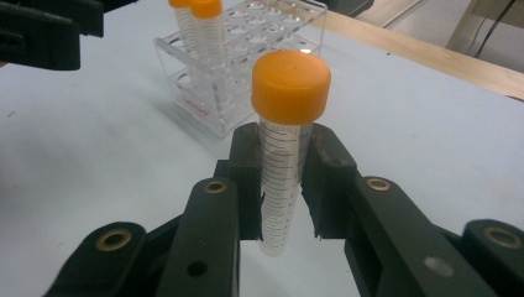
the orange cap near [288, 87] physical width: 1.9cm
